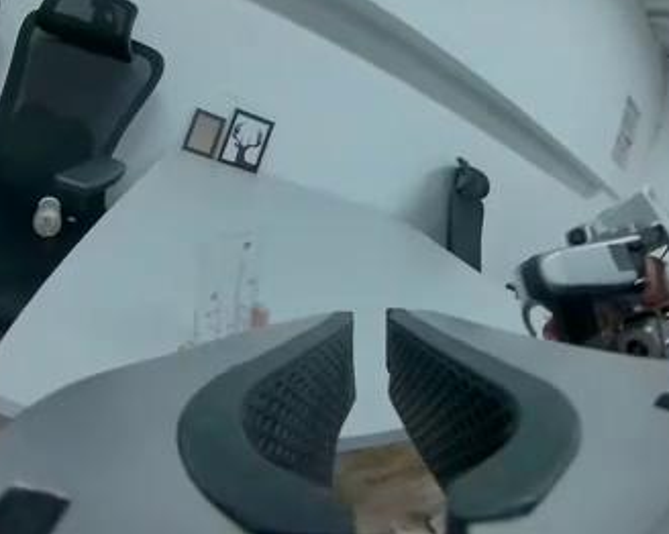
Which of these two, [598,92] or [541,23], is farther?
[598,92]

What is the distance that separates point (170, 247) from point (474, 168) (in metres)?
1.275

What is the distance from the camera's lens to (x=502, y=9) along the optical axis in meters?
0.824

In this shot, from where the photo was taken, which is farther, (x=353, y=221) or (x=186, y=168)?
(x=353, y=221)

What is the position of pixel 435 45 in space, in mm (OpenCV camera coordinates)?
(347, -759, 843)

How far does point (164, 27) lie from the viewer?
2.258ft

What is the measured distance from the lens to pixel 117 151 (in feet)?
2.743

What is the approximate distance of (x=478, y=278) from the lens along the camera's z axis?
852mm

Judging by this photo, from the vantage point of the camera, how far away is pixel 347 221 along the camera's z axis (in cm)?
89.6

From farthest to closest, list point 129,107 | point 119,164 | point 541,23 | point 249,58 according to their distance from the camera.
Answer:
point 541,23
point 249,58
point 129,107
point 119,164

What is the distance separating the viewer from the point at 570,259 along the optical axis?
6.10 inches

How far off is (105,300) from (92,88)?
2.365 ft

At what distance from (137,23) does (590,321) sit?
45.92 inches

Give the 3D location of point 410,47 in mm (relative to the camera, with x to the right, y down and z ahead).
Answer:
(277, -805, 920)

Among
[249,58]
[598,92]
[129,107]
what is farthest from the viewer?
[598,92]

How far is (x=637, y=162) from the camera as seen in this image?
5.534 ft

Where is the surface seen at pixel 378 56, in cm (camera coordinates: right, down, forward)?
(14.6, -74.8, 91.5)

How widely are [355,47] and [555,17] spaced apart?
1.065 meters

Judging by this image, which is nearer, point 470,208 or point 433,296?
point 433,296

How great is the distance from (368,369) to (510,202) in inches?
59.14

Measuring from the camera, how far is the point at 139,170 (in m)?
0.887

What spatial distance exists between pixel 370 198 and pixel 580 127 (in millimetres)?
1308

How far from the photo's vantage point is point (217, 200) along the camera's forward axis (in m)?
0.653
